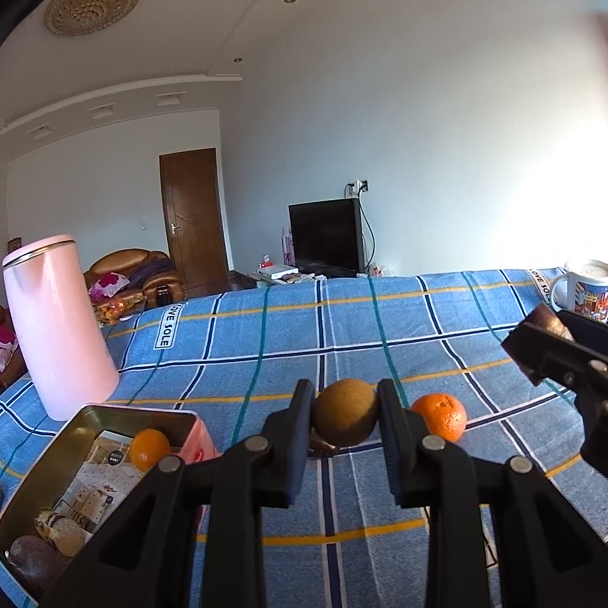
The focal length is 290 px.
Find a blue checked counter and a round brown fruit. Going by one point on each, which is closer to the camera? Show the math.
Blue checked counter: at (268, 351), depth ≈ 35.8 cm
Round brown fruit: at (345, 410), depth ≈ 10.2 cm
Compare the depths: 10.2 < 35.8
Answer: round brown fruit
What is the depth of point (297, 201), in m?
2.318
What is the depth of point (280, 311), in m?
0.400
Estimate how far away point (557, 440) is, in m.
0.178
